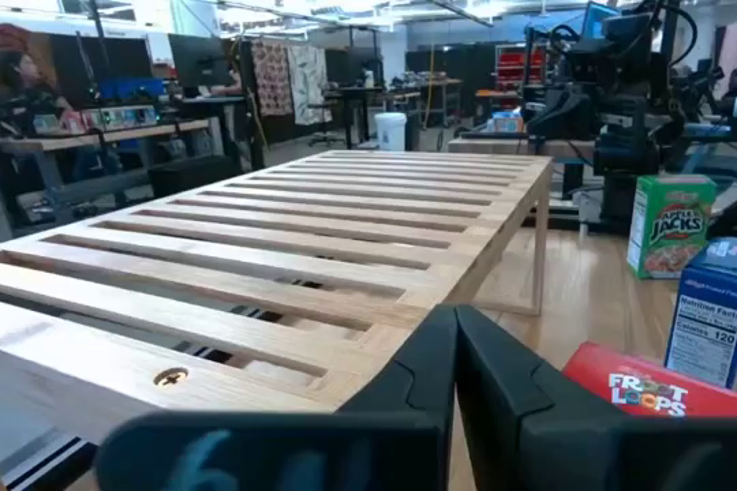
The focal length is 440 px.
Would you say the blue cereal box at 725,273 is farther from the viewer than the red box at 647,389, or closer to the viewer? Farther.
If I nudge the gripper to the left, will it move toward the blue cereal box at 725,273? Write 1 for yes and 0 for no. 0
Is the claw currently positioned left of the red box at 647,389? Write 1 for yes and 0 for no. 1
